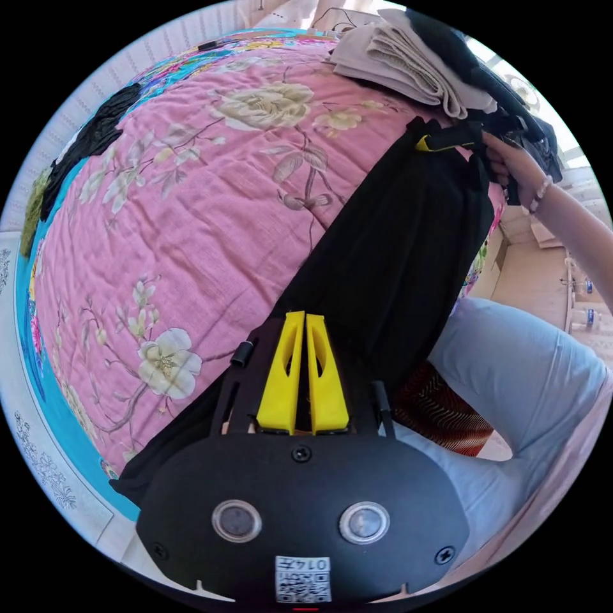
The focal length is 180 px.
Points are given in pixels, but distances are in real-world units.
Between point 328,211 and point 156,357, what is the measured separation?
0.319m

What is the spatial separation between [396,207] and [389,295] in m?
0.136

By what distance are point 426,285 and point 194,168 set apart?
0.421 metres

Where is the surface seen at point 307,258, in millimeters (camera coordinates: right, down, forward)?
(-4, -67, 221)

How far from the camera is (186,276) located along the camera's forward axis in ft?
0.666

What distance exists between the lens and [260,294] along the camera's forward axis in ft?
0.710

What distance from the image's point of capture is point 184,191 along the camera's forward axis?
0.203 m

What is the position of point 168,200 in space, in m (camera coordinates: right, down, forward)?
(-0.227, -0.176, 0.199)

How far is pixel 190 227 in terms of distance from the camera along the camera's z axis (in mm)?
205

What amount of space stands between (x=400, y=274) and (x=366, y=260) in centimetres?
5.2

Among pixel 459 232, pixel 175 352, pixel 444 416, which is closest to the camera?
pixel 175 352

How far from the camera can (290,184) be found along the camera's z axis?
0.713ft

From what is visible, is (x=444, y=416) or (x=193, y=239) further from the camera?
(x=444, y=416)

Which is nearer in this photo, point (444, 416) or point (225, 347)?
point (225, 347)

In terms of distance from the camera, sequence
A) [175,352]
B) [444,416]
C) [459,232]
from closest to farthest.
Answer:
[175,352] → [459,232] → [444,416]

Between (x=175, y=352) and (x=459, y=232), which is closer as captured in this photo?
(x=175, y=352)

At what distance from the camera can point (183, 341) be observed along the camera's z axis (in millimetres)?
202

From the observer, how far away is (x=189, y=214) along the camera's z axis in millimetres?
205

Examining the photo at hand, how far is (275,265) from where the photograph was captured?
21.8cm

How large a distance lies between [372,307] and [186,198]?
1.045 ft

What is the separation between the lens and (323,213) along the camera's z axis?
22.4 centimetres

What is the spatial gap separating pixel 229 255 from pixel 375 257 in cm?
19.0

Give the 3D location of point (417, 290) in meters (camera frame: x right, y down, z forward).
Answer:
(0.155, -0.031, 0.235)
